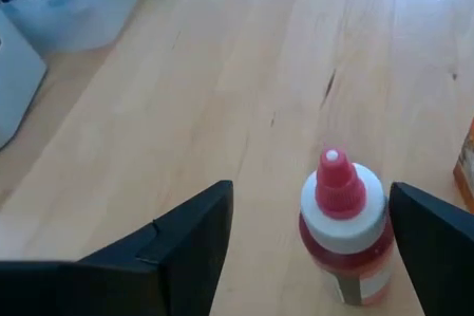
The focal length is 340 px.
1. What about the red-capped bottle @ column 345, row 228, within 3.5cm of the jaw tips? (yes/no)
yes
